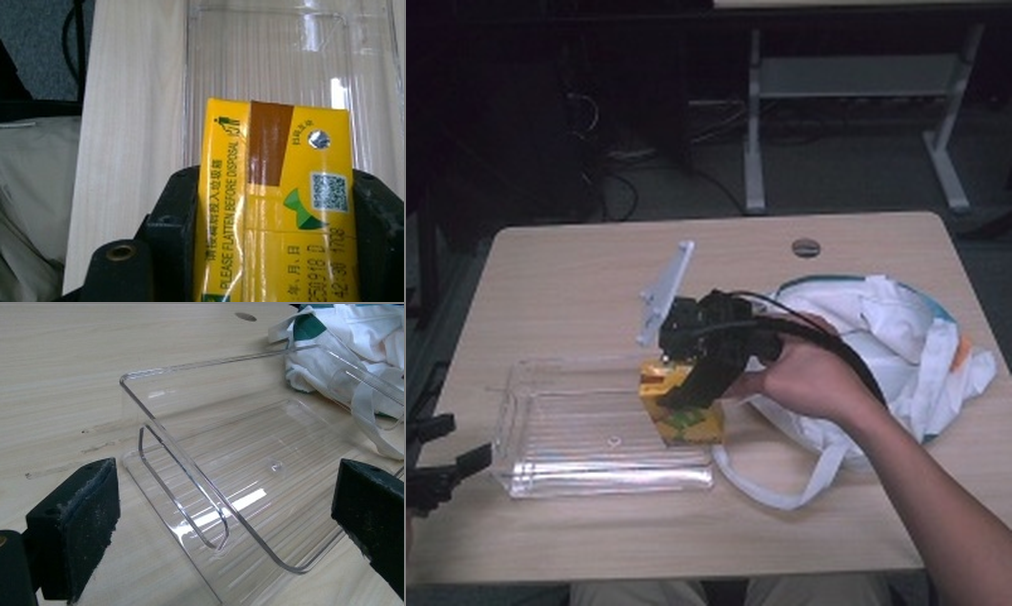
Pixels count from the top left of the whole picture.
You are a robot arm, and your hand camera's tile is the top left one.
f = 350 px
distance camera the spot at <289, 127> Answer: 7.8 cm
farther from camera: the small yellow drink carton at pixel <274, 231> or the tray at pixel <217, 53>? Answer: the tray
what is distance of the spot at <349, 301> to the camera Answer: 6.6 cm
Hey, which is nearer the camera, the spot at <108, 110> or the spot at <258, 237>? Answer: the spot at <258, 237>
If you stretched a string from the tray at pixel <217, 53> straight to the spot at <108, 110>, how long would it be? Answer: 11.4 cm
